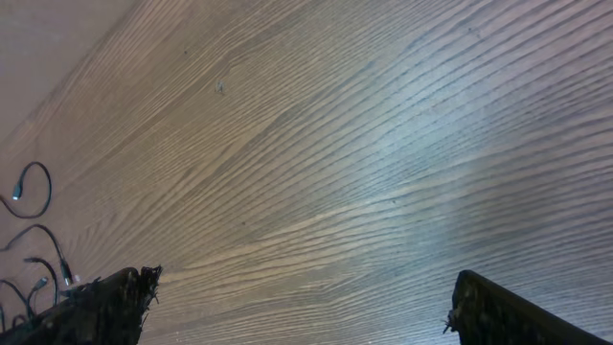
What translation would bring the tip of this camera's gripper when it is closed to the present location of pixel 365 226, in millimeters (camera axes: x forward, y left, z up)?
(220, -63, -21)

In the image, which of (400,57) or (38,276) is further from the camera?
(38,276)

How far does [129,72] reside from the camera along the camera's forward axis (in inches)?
18.02

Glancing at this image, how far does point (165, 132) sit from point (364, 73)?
286 millimetres

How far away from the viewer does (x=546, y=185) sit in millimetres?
247

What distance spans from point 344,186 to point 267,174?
0.094m

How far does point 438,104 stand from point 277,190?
190mm

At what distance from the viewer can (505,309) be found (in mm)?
73

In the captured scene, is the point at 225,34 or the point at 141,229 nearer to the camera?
the point at 225,34

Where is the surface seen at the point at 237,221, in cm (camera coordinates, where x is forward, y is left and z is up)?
(38.6, 8.3, -6.3)

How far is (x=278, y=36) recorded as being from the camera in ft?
1.135

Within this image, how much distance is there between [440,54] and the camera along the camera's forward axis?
0.276m

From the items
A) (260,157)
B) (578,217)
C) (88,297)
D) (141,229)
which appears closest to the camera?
(88,297)

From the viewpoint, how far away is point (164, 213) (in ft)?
1.453

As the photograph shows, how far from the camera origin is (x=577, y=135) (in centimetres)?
23.7

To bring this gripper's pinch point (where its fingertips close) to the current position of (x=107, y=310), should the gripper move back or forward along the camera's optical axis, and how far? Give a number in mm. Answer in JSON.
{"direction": "back", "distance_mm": 20}

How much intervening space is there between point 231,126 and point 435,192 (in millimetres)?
242

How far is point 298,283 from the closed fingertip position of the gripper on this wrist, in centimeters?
27.5

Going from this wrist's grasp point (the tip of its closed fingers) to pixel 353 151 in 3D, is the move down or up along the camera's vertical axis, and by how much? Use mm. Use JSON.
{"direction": "up", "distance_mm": 54}

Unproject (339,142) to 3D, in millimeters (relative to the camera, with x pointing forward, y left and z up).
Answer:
(322, -37, 30)

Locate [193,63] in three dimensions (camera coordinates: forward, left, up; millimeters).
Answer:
(403, 143, 140)

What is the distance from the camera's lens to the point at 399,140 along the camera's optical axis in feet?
0.970

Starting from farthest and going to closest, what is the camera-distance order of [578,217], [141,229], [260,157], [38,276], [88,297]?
[38,276] → [141,229] → [260,157] → [578,217] → [88,297]

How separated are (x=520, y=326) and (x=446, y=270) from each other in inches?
9.39

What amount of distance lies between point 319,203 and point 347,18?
0.192 m

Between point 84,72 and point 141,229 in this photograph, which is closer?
point 141,229

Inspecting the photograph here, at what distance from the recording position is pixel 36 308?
24.47 inches
